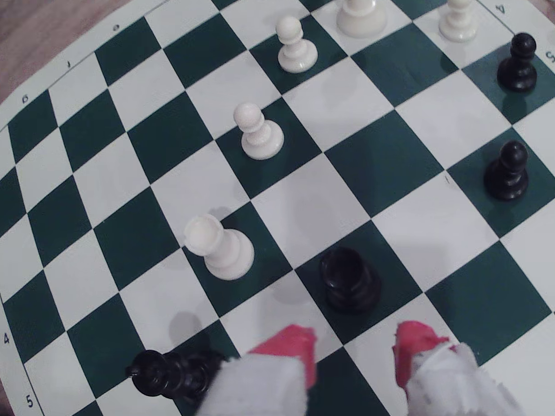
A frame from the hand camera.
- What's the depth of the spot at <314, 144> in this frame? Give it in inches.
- The spot at <314, 144> sits about 9.2 inches away.
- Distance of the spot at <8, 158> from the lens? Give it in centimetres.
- 28.5 centimetres, roughly.
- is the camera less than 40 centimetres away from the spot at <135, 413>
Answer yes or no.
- Yes.
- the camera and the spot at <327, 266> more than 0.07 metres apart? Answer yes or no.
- Yes.
